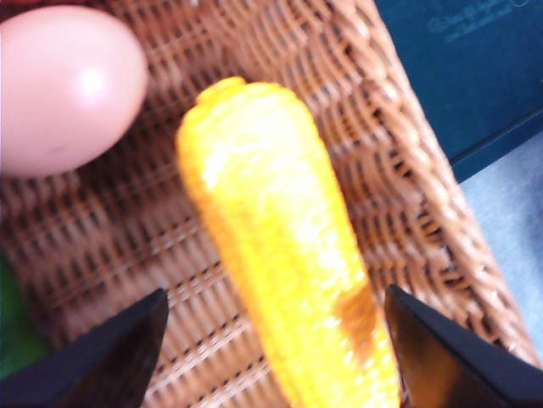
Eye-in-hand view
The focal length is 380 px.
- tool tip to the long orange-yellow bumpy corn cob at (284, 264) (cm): 1.3
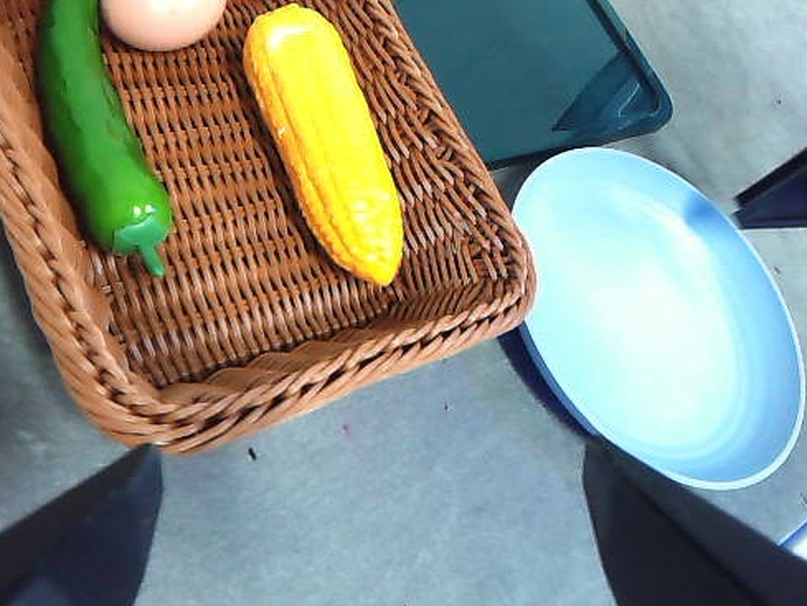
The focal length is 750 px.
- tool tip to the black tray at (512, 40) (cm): 43.2
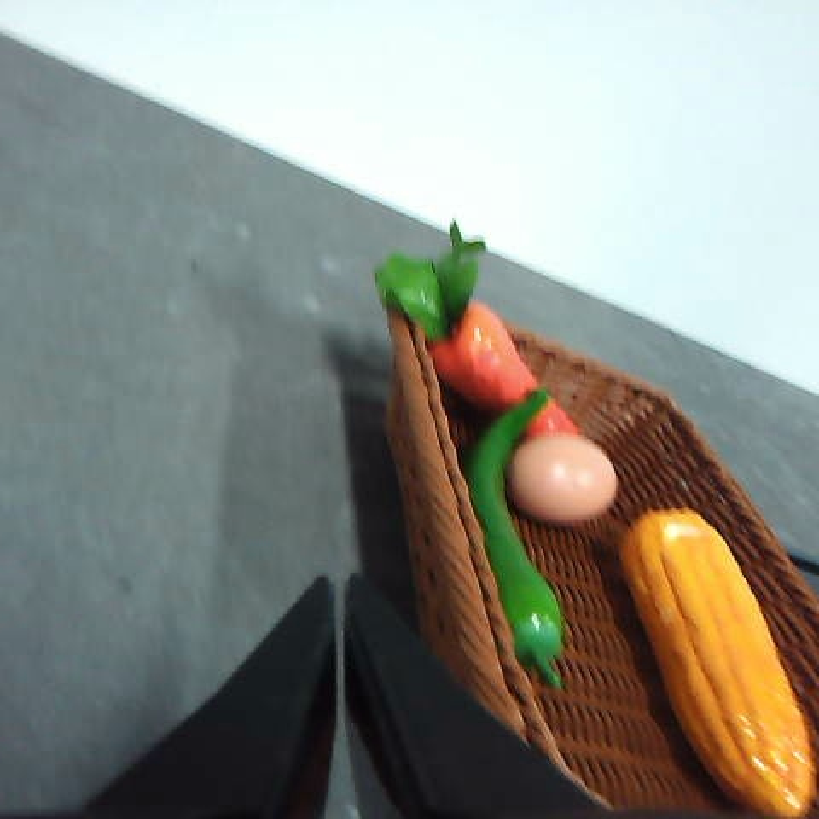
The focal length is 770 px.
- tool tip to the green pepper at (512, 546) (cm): 19.0
